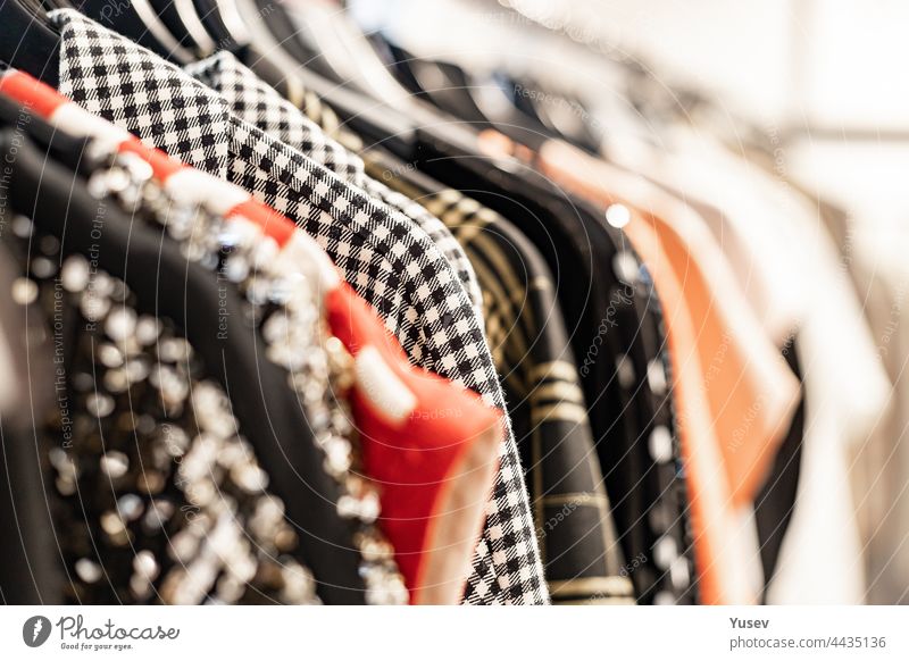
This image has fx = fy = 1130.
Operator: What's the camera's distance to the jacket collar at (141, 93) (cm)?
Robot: ~77.8 centimetres.
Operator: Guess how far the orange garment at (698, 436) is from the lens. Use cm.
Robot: ~88.4 centimetres.
